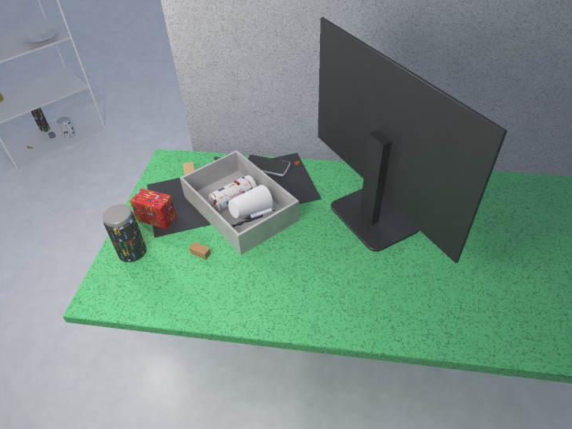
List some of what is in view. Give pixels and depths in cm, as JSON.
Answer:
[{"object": "jar", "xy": [231, 192], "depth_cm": 131.7}, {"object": "box", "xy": [153, 208], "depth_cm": 125.5}, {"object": "cup", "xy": [250, 202], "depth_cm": 126.4}, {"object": "monitor", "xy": [401, 147], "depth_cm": 107.3}]

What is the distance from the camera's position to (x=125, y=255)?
119.4 centimetres

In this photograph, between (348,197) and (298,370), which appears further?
(298,370)

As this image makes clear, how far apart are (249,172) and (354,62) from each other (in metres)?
0.47

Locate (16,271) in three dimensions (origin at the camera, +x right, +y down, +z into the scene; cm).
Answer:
(-123.1, 25.9, 209.9)

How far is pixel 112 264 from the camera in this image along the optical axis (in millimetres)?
1219

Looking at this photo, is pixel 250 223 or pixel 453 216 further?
pixel 250 223

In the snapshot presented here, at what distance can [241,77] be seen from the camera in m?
1.71

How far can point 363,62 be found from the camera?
1080 mm

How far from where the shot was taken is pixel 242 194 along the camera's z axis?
127.9 cm

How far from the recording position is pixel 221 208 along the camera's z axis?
1309mm

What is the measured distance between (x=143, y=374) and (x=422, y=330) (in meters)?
1.13

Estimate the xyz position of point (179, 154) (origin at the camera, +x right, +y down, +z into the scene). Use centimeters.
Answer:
(-35.5, -20.0, 154.8)

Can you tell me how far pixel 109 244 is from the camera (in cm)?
126.9

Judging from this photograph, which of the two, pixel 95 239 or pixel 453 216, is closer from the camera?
pixel 453 216

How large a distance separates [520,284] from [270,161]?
79.3 cm

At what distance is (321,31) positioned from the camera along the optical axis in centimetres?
118.6

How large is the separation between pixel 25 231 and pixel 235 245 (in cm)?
156.6
